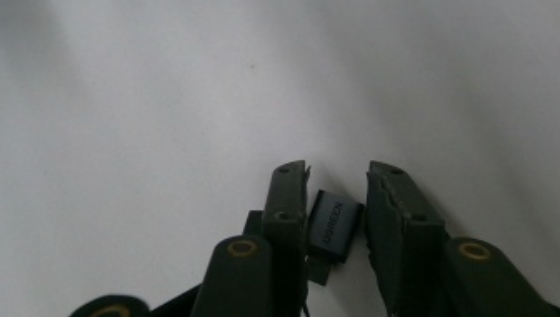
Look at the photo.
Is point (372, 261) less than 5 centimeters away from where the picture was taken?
no
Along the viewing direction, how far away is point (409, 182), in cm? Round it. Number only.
8
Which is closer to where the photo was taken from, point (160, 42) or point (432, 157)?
point (432, 157)
